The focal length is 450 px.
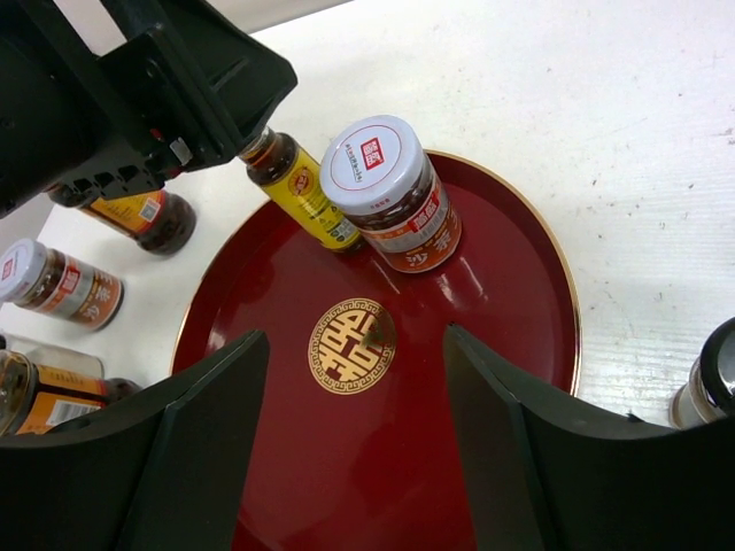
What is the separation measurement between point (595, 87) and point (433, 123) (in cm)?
12.2

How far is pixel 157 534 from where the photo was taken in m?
0.07

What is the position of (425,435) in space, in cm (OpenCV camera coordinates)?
(3.4, 9.5, 27.5)

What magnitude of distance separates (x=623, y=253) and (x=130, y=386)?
15.53 inches

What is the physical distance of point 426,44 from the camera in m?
0.42

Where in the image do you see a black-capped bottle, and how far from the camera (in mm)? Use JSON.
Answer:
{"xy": [713, 389], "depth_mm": 138}

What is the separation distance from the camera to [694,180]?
0.873 ft

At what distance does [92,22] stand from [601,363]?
31.08 inches

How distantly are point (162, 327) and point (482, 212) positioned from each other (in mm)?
309

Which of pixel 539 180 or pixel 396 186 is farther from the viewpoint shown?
pixel 539 180

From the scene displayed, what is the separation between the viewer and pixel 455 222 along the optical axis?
30.2cm

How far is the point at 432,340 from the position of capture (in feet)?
0.97

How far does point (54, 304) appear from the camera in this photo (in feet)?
1.37

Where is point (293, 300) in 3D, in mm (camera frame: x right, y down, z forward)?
(-61, 17, 363)

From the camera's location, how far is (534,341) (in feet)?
0.88

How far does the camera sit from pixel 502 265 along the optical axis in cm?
29.6

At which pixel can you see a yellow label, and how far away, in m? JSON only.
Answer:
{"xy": [301, 189], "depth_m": 0.286}

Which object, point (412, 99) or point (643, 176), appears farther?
point (412, 99)

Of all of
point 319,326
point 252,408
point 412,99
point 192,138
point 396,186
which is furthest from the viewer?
point 412,99

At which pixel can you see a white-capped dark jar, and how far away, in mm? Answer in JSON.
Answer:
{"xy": [385, 189], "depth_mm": 239}
